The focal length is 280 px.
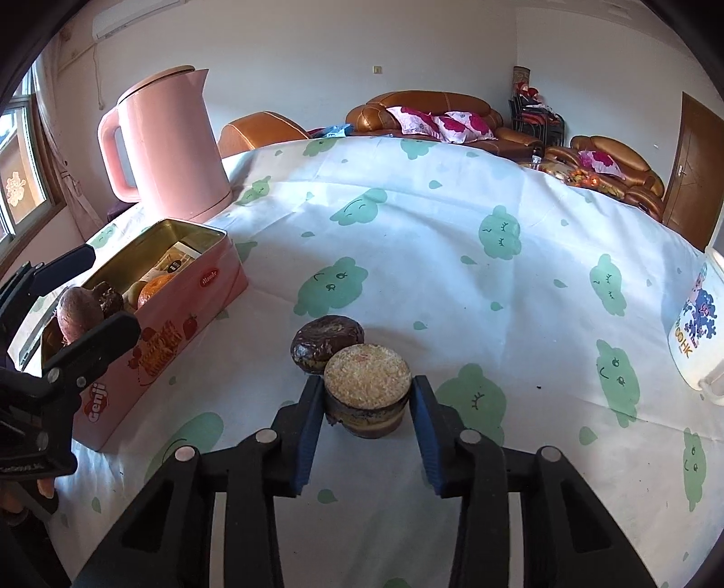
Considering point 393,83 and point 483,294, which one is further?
point 393,83

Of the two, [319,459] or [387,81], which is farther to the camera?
[387,81]

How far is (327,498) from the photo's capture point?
0.10m

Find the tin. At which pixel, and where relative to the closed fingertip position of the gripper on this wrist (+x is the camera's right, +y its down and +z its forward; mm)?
[181, 326], offset (-125, -26, 28)

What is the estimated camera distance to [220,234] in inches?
7.13

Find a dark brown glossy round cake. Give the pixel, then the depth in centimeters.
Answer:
(327, 342), 13.8 centimeters

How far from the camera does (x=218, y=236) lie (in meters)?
0.18

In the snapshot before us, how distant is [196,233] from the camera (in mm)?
202

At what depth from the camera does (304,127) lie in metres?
2.06

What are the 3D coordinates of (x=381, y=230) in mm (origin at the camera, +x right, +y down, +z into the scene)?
(15, -75, 250)

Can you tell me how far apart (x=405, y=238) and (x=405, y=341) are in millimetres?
110

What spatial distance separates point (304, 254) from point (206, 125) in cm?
25.7

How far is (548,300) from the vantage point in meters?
0.18

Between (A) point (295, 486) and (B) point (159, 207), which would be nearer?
(A) point (295, 486)

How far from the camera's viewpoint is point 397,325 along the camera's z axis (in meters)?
0.17

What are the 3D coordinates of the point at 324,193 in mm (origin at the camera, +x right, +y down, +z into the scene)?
(-48, -139, 304)

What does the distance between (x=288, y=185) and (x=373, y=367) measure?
29.9 centimetres

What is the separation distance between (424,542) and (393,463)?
1.65 inches

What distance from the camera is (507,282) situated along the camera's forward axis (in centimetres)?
19.2

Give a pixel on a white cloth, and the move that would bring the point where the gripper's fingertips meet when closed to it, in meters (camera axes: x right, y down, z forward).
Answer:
(407,235), offset (0.037, -0.104, 0.110)
